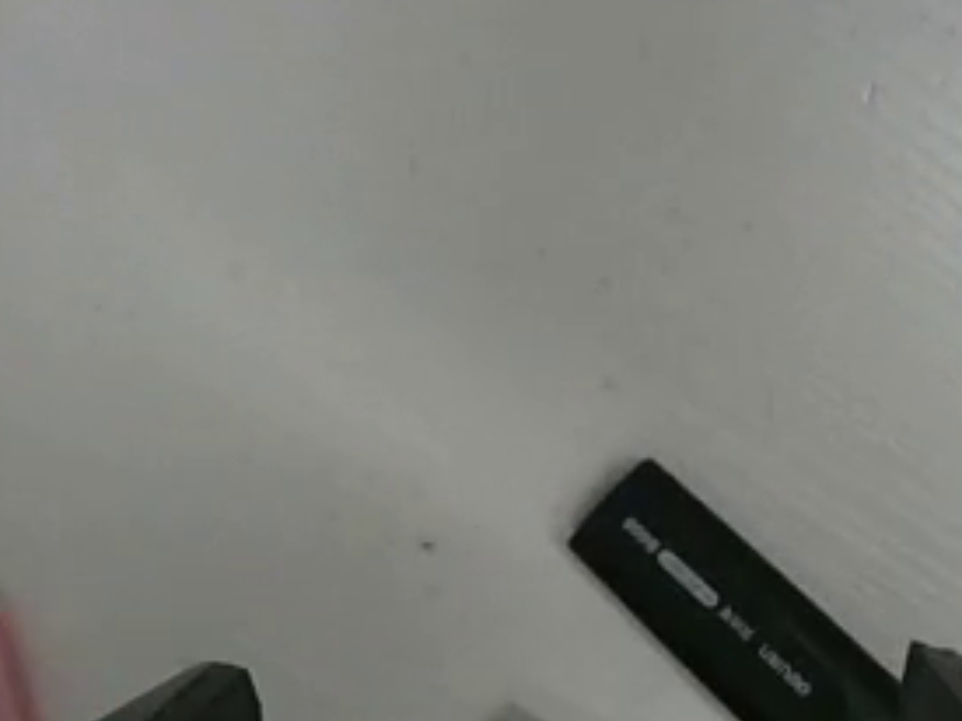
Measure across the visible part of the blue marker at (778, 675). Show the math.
Actual size ≈ 2.5 cm
Opposite edges: (739, 716), (831, 621)
Apparent size = sqrt((831 - 739)^2 + (716 - 621)^2) = 132 px
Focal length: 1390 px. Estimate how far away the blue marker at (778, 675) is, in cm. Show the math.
Depth = focal length * actual size / apparent size = 1390 * 2.5 / 132 = 26.3 cm
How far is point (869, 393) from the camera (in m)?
0.268
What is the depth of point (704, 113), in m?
0.264
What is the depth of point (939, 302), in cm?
26.5
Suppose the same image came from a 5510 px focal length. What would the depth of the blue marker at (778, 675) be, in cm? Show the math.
Depth = focal length * actual size / apparent size = 5510 * 2.5 / 132 = 104.4 cm
